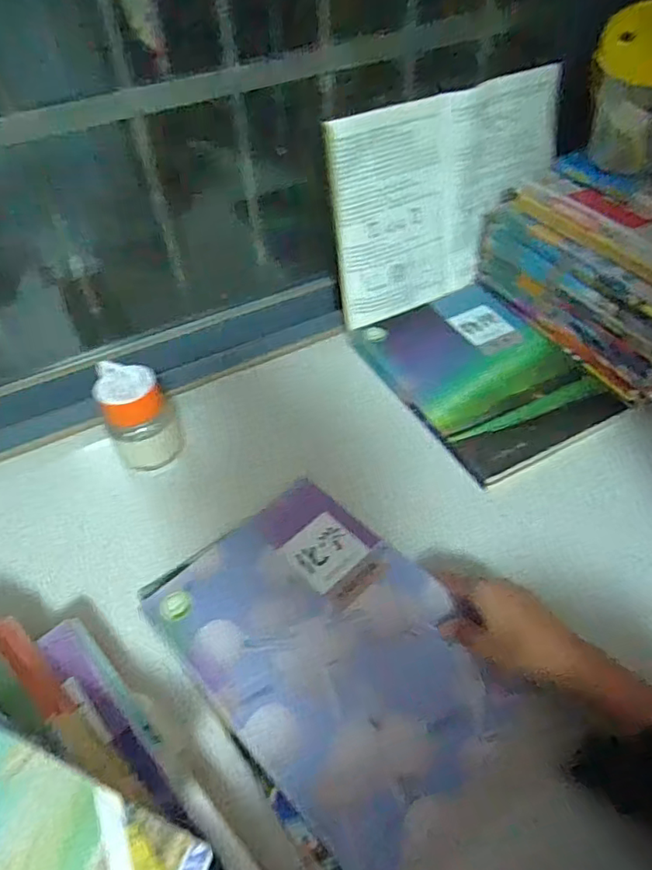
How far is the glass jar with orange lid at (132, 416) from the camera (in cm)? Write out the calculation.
Opposite edges: (106, 361), (160, 468)
Actual size ≈ 13.1 cm
Size in the image = √((160 - 106)² + (468 - 361)²) = 120 px
Focal length ≈ 560 px
Depth = focal length × actual size / size in the image = 560 × 13.1 / 120 = 61.1 cm
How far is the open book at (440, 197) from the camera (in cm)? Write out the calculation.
Opposite edges: (558, 65), (348, 328)
Actual size ≈ 45.5 cm
Size in the image = √((558 - 348)² + (328 - 65)²) = 337 px
Depth = focal length × actual size / size in the image = 560 × 45.5 / 337 = 75.6 cm
